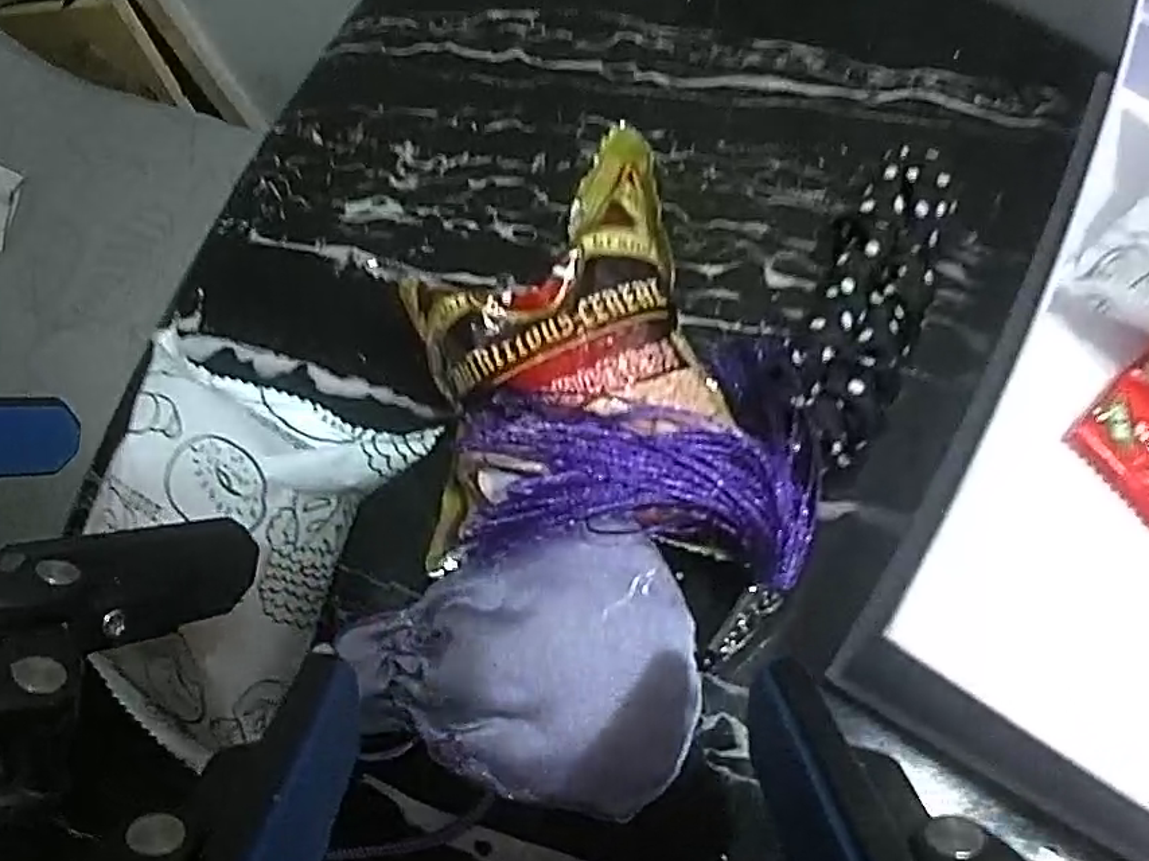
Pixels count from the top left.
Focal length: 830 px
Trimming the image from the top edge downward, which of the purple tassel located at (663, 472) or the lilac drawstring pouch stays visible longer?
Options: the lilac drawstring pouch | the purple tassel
the lilac drawstring pouch
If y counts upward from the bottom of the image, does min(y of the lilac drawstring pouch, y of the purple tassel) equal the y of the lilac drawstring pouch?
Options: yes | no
yes
